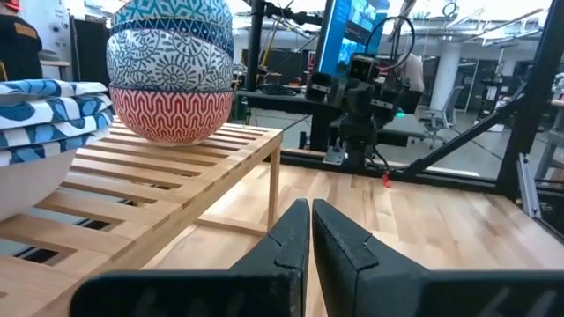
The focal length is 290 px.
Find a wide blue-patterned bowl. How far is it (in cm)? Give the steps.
Pixel: (169, 55)
Edge pixels: (107, 46), (233, 46)
Apparent size = 233 - 107 = 126 px
True size ≈ 11.0 cm
Distance from the camera = focal length * true size / apparent size = 290 * 11.0 / 126 = 25.3 cm
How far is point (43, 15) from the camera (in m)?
4.062
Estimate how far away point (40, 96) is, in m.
0.116
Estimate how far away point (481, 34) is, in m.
4.229
